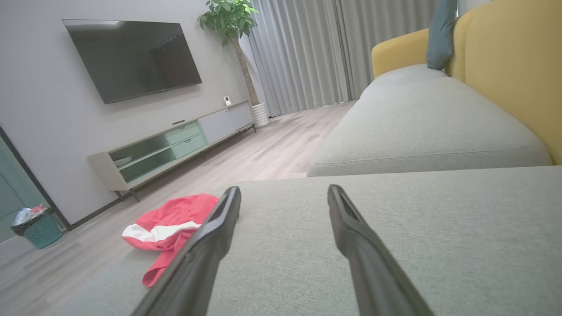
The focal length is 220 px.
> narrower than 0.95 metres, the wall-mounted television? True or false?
true
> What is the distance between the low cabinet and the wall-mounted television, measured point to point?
0.95 metres
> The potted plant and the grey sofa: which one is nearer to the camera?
the grey sofa
